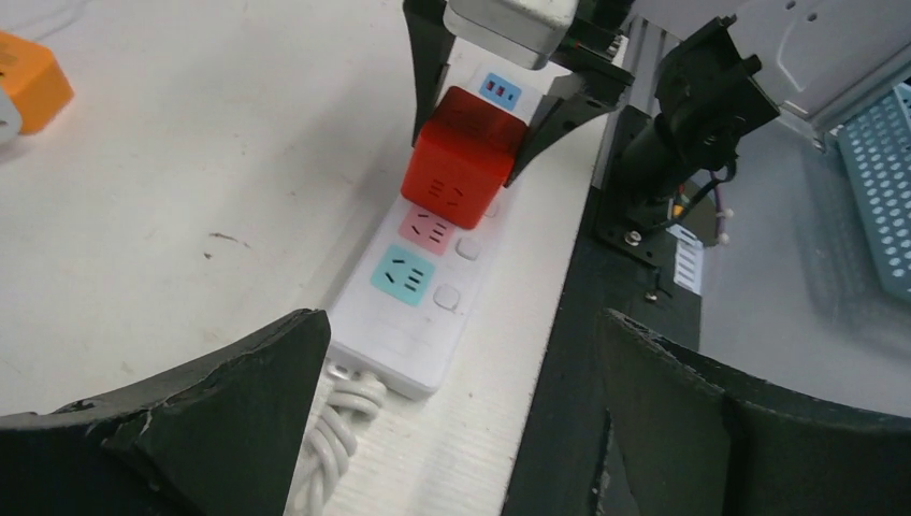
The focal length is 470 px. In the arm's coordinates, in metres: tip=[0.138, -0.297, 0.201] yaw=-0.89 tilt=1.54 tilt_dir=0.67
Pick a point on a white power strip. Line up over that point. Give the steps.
White power strip: at (392, 339)
Spot straight below the gripper: (387, 456)
Gap right in the image ≈ -0.007 m
Gap up in the image ≈ 0.056 m
Image right, in the arm's axes = (cos(yaw), sin(yaw)) = (cos(-0.89), sin(-0.89)) = (0.629, -0.777)
Image up, in the arm's axes = (-sin(yaw), cos(yaw)) = (0.777, 0.629)
Move = gap right × image right + gap up × image up = -0.007 × (0.629, -0.777) + 0.056 × (0.777, 0.629) = (0.039, 0.041) m
Goal = tip + move = (0.138, -0.297) + (0.039, 0.041) = (0.177, -0.256) m
Length of the move = √(0.039² + 0.041²) = 0.057 m
Lined up to begin with (within 0.02 m)? 0.057 ≥ 0.02, so no
